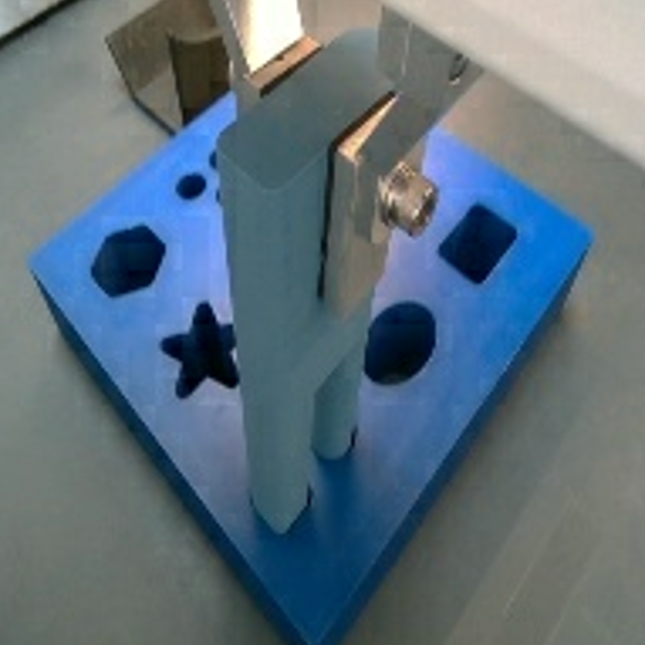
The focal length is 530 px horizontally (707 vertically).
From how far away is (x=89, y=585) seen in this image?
10.01 inches

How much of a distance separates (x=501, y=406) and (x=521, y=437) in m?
0.017

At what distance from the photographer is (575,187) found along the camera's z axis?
1.293 ft

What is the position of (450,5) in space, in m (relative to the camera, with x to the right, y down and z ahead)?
(0.017, -0.032, 0.074)

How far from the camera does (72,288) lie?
282mm

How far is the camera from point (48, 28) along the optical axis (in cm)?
50.1

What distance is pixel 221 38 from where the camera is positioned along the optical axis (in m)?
0.387

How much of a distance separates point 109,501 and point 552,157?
0.356m

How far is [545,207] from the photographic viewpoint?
0.313 m

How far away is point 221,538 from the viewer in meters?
0.236

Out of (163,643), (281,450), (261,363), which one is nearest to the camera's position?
(261,363)

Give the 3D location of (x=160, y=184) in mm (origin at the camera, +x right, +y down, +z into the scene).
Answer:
(-100, -64, 322)

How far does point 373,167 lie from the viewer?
11.9 cm

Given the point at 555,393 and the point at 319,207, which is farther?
the point at 555,393

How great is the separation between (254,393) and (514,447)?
18.2cm

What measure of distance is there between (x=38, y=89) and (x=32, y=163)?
0.080 meters

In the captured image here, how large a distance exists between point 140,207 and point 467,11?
0.272 metres

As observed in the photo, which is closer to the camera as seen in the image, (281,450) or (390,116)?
(390,116)

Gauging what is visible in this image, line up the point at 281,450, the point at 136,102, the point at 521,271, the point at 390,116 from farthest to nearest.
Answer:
the point at 136,102 > the point at 521,271 > the point at 281,450 > the point at 390,116

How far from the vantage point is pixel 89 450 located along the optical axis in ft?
0.950

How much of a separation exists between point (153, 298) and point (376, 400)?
12.5cm

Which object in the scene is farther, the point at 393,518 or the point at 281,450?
the point at 393,518

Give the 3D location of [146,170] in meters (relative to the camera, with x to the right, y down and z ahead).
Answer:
(-0.111, -0.072, 0.328)
